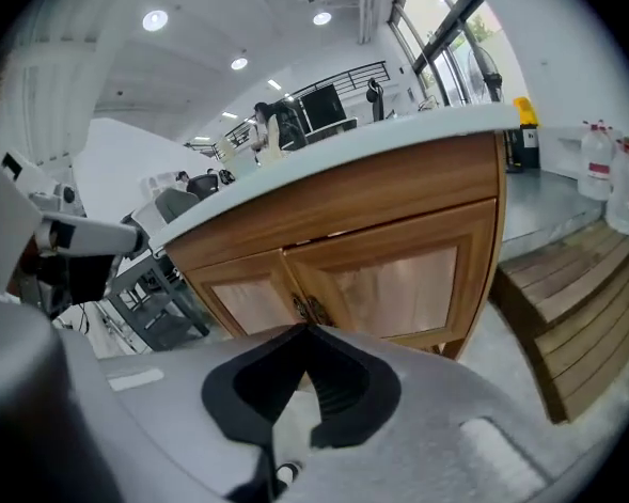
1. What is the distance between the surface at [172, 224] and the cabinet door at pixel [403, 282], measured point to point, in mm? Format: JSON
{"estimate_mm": 354}
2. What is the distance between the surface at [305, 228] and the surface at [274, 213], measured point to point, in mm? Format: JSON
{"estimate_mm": 39}
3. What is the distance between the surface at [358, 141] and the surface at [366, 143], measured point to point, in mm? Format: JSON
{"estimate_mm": 7}
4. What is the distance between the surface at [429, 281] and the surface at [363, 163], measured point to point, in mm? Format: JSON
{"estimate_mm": 170}
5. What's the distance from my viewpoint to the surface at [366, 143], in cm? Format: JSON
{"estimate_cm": 11.4}
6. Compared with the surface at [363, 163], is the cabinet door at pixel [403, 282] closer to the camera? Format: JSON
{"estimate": false}
